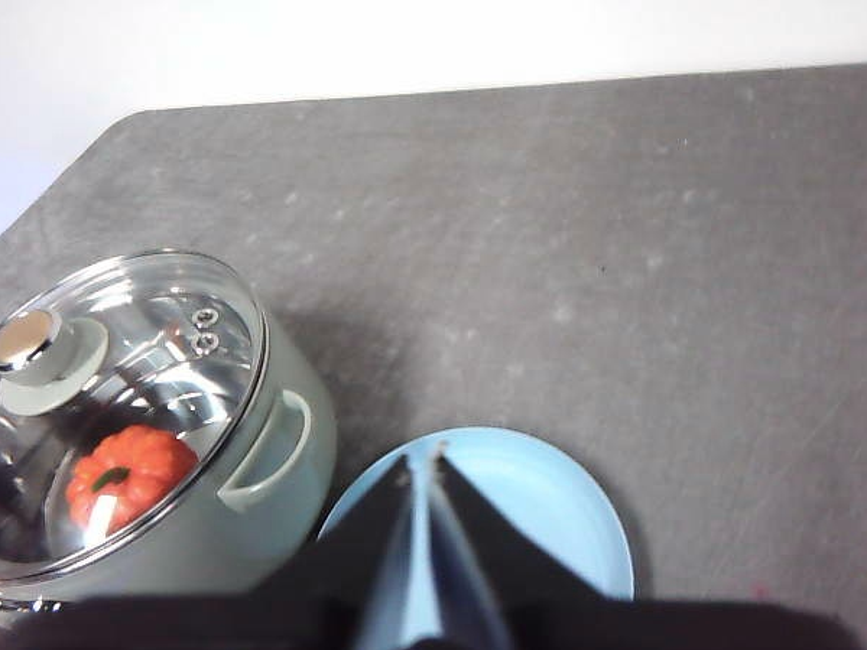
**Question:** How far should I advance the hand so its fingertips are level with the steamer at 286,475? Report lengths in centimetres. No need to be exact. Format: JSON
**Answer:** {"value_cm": 19}

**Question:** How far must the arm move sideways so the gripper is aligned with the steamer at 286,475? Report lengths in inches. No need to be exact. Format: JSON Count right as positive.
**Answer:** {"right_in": -3}

